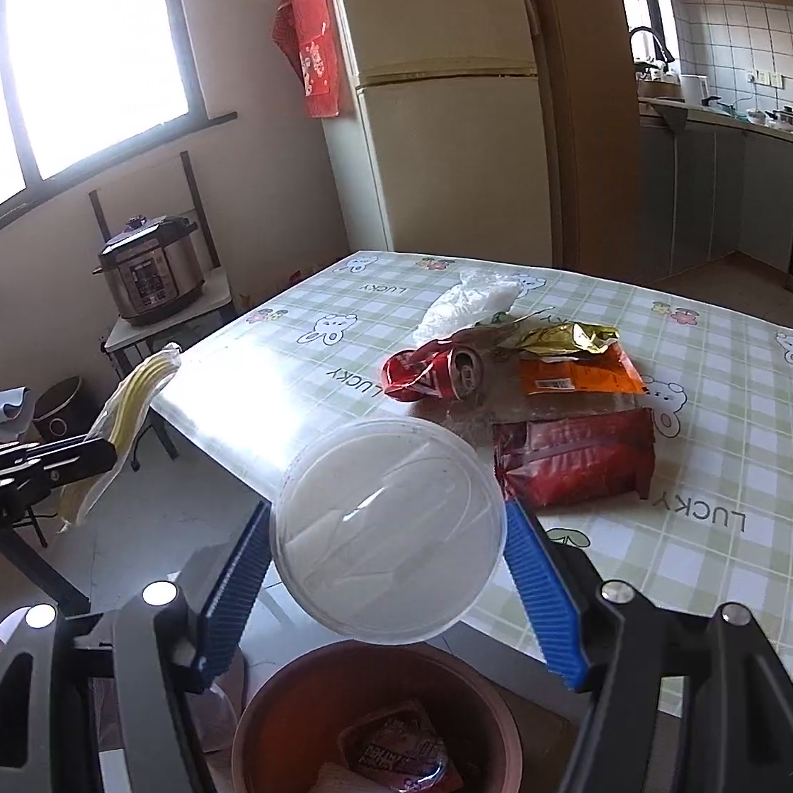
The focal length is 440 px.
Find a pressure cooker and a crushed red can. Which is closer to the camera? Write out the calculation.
Pressure cooker: pixel (149, 266), depth ≈ 95.4 cm
Crushed red can: pixel (441, 369), depth ≈ 39.6 cm
Depths: 39.6 < 95.4
Answer: crushed red can
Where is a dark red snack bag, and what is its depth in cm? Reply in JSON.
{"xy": [566, 461], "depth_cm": 33.9}
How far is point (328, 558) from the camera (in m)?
0.107
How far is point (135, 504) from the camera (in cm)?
112.8
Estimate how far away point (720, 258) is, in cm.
166.3
